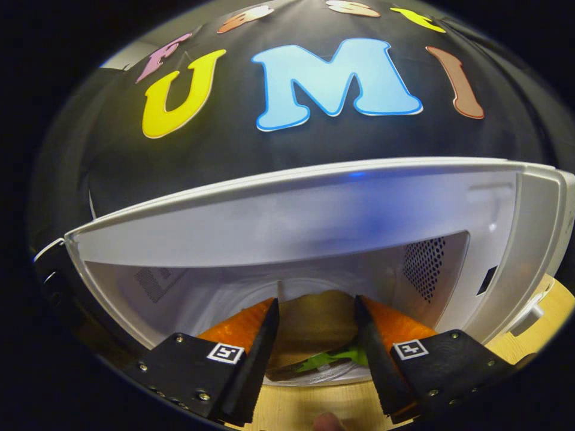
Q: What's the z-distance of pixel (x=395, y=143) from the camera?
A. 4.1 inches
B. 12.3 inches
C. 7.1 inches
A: B
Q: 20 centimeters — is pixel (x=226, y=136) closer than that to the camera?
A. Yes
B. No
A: B
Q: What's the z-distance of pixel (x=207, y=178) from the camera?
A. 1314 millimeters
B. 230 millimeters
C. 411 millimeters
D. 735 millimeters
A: C
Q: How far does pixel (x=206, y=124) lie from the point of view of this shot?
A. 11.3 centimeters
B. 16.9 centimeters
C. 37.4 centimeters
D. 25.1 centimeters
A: C
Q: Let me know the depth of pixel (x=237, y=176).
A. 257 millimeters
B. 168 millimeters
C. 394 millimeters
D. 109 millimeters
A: C
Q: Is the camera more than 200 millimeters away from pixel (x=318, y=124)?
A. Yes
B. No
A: A
